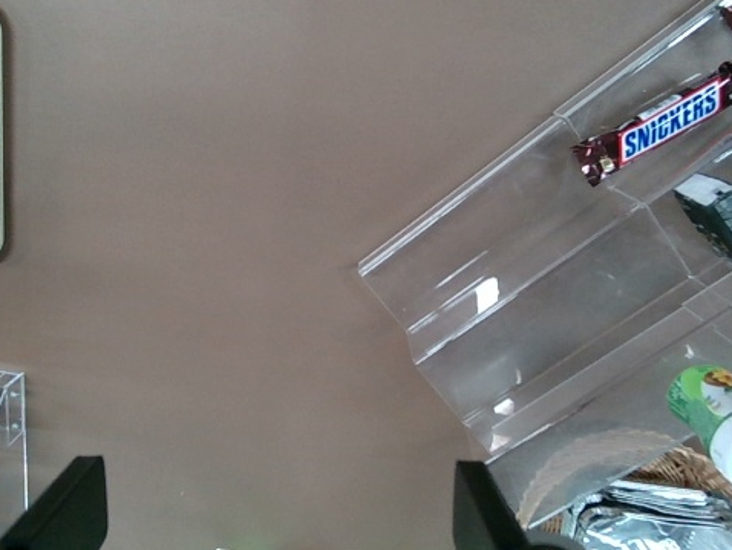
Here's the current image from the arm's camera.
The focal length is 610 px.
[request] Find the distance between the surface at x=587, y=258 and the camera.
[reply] approximately 59 cm
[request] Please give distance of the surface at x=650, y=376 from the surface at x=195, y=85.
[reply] approximately 51 cm
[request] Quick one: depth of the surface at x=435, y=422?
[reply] approximately 65 cm
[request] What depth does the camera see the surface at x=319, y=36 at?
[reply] approximately 52 cm
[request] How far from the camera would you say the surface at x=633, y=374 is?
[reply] approximately 61 cm
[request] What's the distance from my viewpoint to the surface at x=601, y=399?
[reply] approximately 61 cm
